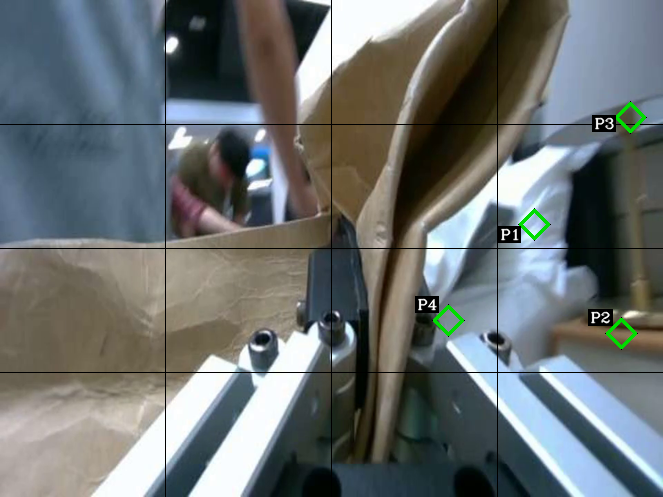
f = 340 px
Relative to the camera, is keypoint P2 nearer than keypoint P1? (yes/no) Yes.
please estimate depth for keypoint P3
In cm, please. 68.8 cm.
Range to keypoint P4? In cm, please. 70.2 cm.
